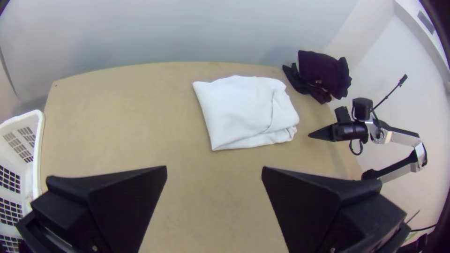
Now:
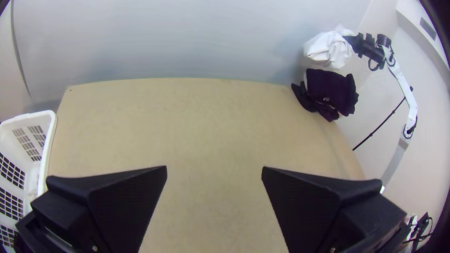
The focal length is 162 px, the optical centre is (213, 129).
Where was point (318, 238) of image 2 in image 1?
on the gripper
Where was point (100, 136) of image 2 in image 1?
[89, 132]
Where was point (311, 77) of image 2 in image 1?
[303, 59]
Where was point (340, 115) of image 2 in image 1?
[332, 98]
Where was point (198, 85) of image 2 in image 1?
[186, 70]
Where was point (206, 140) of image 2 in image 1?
[196, 128]
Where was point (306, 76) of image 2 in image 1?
[298, 58]
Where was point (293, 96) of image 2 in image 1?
[285, 78]
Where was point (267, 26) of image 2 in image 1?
[257, 8]
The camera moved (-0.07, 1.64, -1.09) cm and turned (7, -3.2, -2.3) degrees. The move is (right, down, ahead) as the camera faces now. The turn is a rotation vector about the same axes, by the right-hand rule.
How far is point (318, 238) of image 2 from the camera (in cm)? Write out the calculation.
Match in image 1: it moves with the camera, so can't triangulate
Depth ~ 4.5 cm
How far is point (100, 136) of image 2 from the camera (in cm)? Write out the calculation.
Match in image 1: (89, 132)
Lens distortion: too large to triangulate
Depth ~ 32.4 cm
